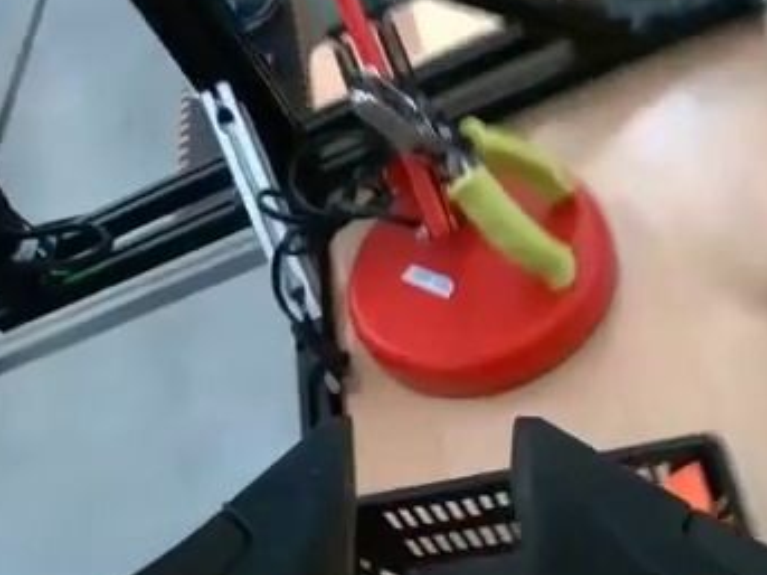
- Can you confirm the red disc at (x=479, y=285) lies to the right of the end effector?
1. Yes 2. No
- 1
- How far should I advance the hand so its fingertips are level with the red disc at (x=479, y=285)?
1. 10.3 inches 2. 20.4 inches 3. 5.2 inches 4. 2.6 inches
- 1
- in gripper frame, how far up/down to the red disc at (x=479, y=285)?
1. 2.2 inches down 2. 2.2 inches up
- 1
